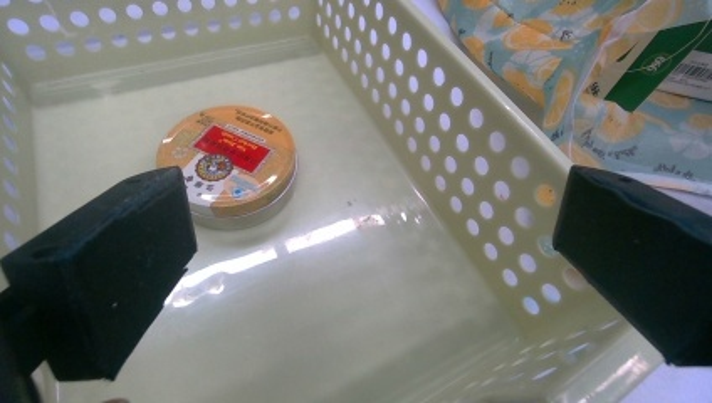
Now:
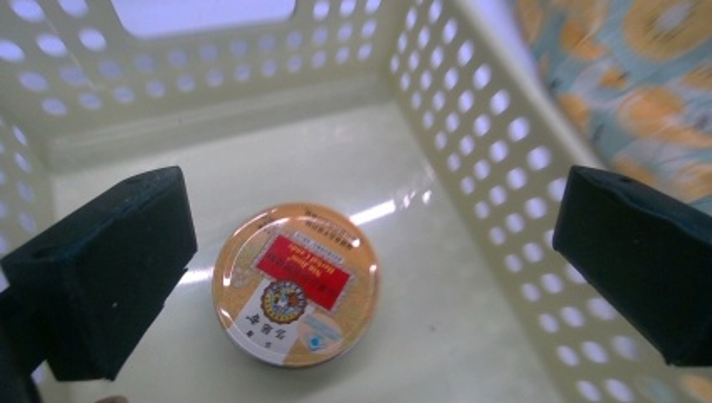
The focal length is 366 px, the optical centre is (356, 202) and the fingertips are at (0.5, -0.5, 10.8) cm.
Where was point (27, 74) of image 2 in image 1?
[13, 20]
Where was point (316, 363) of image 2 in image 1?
[239, 206]
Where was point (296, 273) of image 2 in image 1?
[226, 149]
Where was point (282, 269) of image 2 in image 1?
[214, 147]
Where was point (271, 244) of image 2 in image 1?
[206, 132]
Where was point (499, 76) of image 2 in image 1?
out of view
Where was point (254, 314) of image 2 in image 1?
[189, 175]
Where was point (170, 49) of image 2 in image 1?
[129, 5]
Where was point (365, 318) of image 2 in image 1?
[279, 176]
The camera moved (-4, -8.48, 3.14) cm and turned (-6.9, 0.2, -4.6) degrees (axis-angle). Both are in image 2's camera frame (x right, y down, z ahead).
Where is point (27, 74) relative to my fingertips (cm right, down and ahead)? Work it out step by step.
In image 1: (13, 20)
Lens distortion: small
Without the rotation = (13, 20) rotated by (6.9, -0.2, 4.6) degrees = (3, -70)
Disparity in y = -70 - 74 = -144 px
Pixels from centre = -70 - 202 = -272 px
Depth = (focal length × move down - pixels from centre × move ahead) / disparity = (366 × (-8.48) - (-272) × 3.14) / (-144) = (-3103.68 - (-854.08)) / (-144) = -2249.6 / (-144) = 15.6 cm
Right of the camera ≈ -14.2 cm
Down from the camera ≈ -5.5 cm
Offset = (right, down, depth) - fingertips = (-14.2, -5.5, 15.6) - (0.5, -0.5, 10.8) = (-14.7, -5.0, 4.8) cm
If I closed now, would that point be between the fingertips? no
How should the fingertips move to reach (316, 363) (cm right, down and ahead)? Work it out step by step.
In image 1: (239, 206)
Lens distortion: small
Without the rotation = (239, 206) rotated by (6.9, -0.2, 4.6) degrees = (239, 152)
Disparity in y = 152 - 363 = -211 px
Pixels from centre = 152 - 202 = -50 px
Depth = (focal length × move down - pixels from centre × move ahead) / disparity = (366 × (-8.48) - (-50) × 3.14) / (-211) = (-3103.68 - (-157)) / (-211) = -2946.68 / (-211) = 14.0 cm
Right of the camera = (x - centre x) × depth / focal length = (316 - 356) × 14.0 / 366 = -1.5 cm
Down from the camera = (y - centre y) × depth / focal length = (363 - 202) × 14.0 / 366 = 6.2 cm
Offset = (right, down, depth) - fingertips = (-1.5, 6.2, 14.0) - (0.5, -0.5, 10.8) = (-2.0, 6.7, 3.2) cm
If I closed now, would that point be between the fingertips? no
